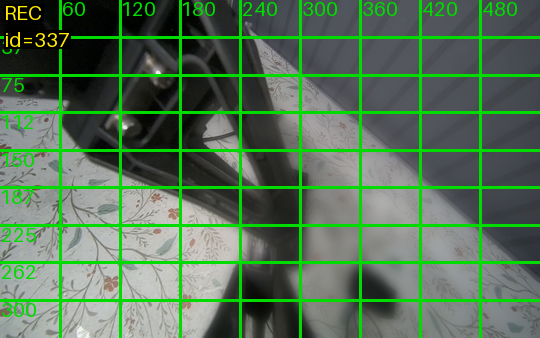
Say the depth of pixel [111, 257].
Looks like 233 millimetres.
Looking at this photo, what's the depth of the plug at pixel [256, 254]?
Roughly 82 millimetres.
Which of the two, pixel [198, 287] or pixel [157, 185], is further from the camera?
Pixel [198, 287] is further away.
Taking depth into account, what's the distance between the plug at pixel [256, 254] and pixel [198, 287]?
roughly 201 millimetres
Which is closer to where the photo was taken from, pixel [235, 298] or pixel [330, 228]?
Pixel [235, 298] is nearer the lens.
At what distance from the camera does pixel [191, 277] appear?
Close to 239 millimetres.
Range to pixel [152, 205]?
Pixel [152, 205] sits about 273 millimetres away.
